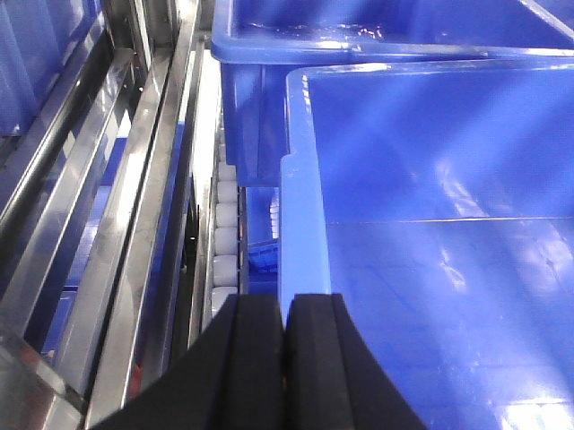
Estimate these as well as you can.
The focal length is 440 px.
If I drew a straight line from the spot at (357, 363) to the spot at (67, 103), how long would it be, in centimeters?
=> My estimate is 60 centimeters.
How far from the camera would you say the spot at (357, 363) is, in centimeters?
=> Close to 8 centimeters.
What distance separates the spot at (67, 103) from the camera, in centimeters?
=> It's roughly 59 centimeters from the lens.
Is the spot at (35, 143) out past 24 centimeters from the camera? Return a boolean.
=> True
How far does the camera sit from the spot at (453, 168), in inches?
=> Roughly 16 inches.
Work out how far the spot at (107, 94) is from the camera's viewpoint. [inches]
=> Roughly 26 inches from the viewpoint.
